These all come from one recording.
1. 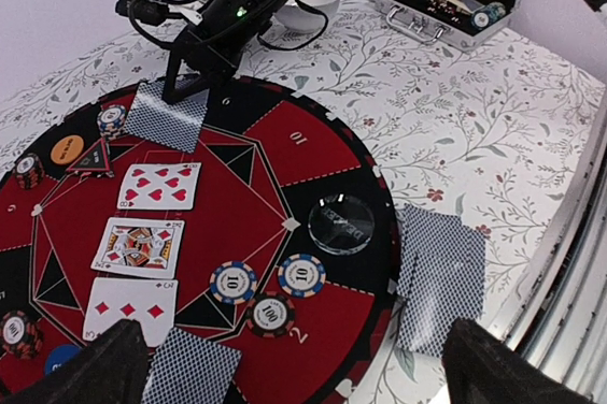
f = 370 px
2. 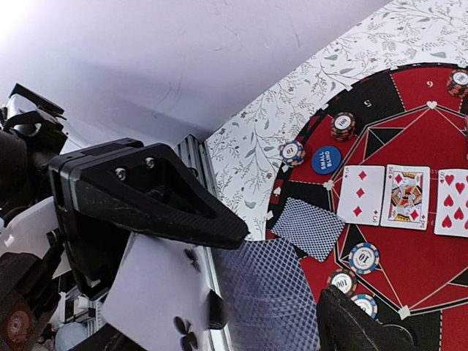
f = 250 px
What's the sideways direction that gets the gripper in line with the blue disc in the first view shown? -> left
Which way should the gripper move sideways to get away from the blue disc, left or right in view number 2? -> left
